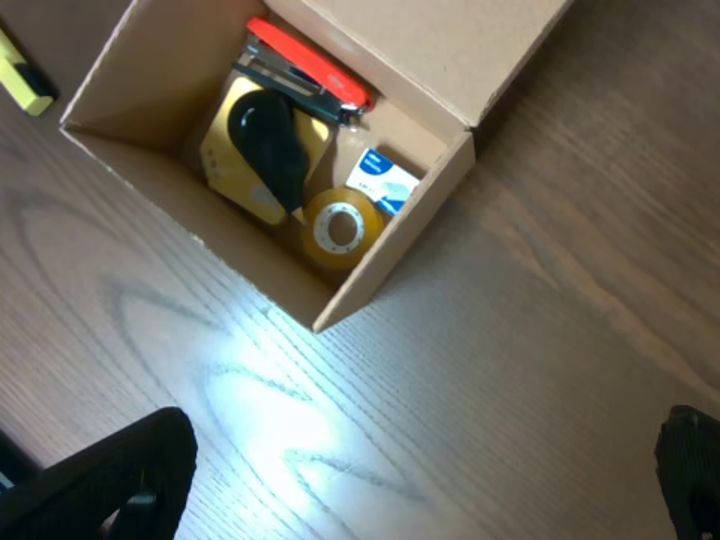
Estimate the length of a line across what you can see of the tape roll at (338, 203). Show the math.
True span ≈ 5.6 cm
Edges: (313, 258), (362, 195)
Span in pixels = √((362 - 313)² + (258 - 195)²) = 80 px
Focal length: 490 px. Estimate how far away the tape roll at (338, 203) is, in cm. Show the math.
Distance from the camera = focal length × true span / span in pixels = 490 × 5.6 / 80 = 34.3 cm
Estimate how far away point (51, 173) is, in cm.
38.6
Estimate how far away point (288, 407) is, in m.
0.37
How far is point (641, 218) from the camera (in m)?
0.33
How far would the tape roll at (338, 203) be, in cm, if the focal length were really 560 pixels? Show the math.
Distance from the camera = focal length × true span / span in pixels = 560 × 5.6 / 80 = 39.2 cm
